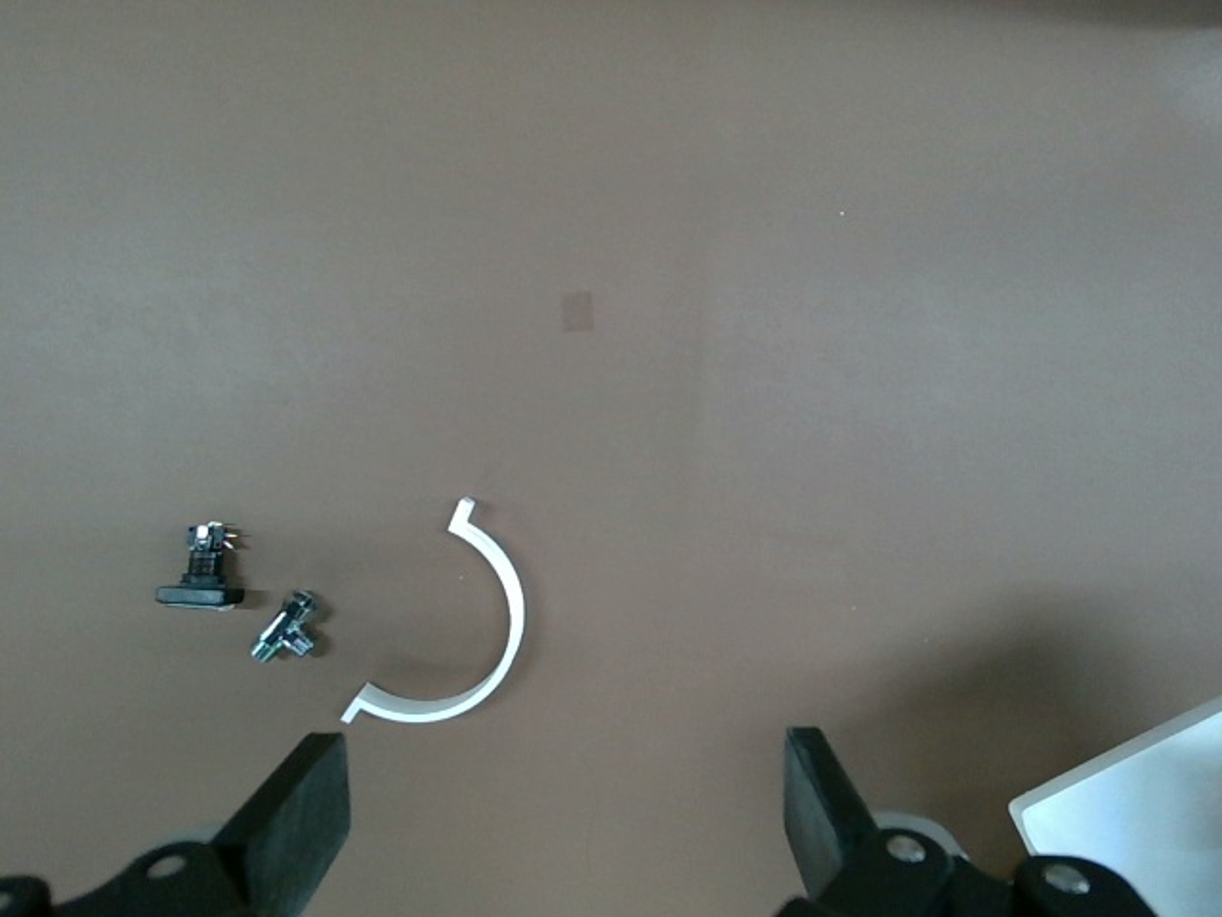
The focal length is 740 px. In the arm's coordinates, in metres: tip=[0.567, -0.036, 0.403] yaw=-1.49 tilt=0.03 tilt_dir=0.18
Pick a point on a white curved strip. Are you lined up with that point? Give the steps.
White curved strip: pixel (396, 707)
Spot straight below the gripper: (606, 516)
Error right in the image ≈ -0.164 m
Error up in the image ≈ -0.142 m
Image right, in the arm's axes = (cos(yaw), sin(yaw)) = (cos(-1.49), sin(-1.49)) = (0.081, -0.997)
Image up, in the arm's axes = (-sin(yaw), cos(yaw)) = (0.997, 0.081)
Move = error right * image right + error up * image up = -0.164 * (0.081, -0.997) + (-0.142) * (0.997, 0.081) = (-0.155, 0.152) m
Goal = tip + move = (0.567, -0.036) + (-0.155, 0.152) = (0.412, 0.116) m
Length of the move = sqrt((-0.155)^2 + 0.152^2) = 0.217 m
Lined up (within 0.02 m)? 0.217 >= 0.02, so no
